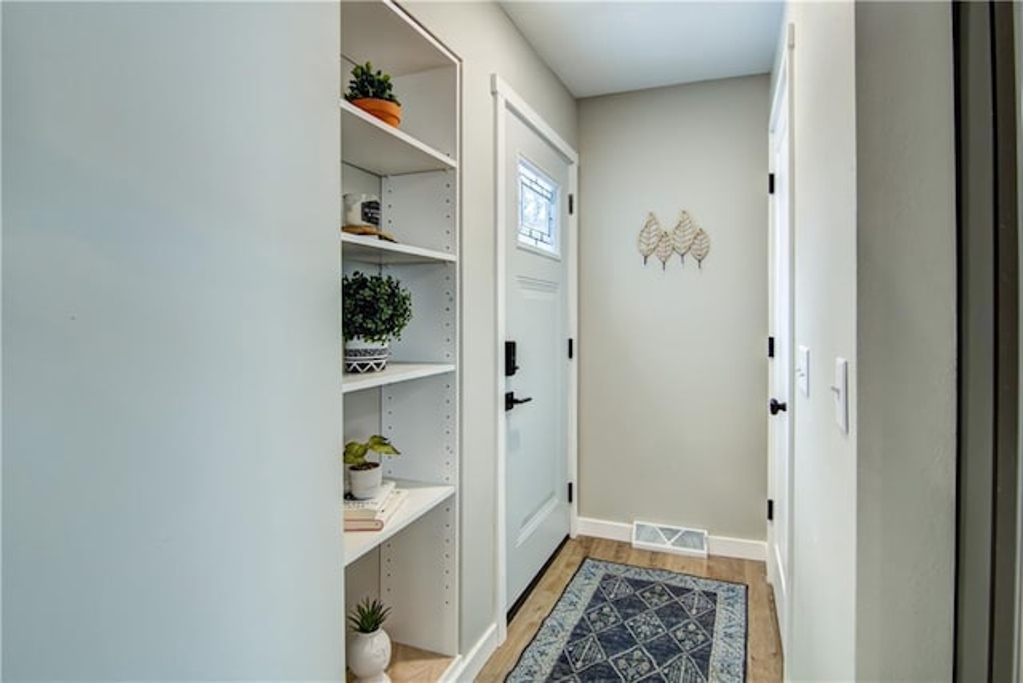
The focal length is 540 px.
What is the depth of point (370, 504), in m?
1.42
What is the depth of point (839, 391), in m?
0.88
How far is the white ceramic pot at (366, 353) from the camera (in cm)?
137.9
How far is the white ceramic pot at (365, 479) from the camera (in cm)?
147.0
